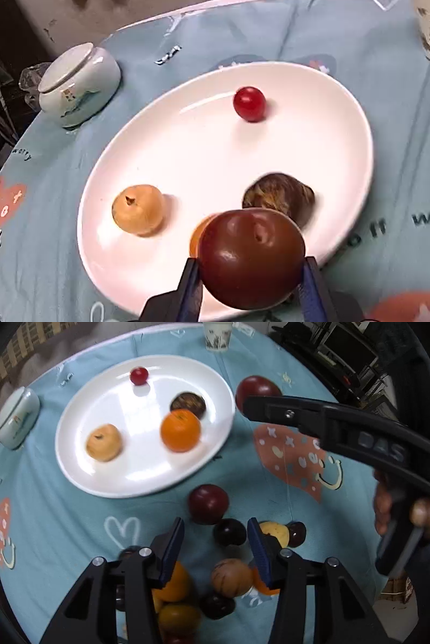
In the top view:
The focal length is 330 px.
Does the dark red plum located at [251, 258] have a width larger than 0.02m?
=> yep
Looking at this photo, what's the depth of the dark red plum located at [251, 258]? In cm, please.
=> 10.6cm
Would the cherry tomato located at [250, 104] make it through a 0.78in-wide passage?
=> nope
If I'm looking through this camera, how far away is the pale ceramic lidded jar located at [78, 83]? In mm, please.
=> 401mm
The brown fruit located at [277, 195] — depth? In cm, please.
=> 21.6cm
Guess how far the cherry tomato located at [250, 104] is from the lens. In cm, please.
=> 29.3cm
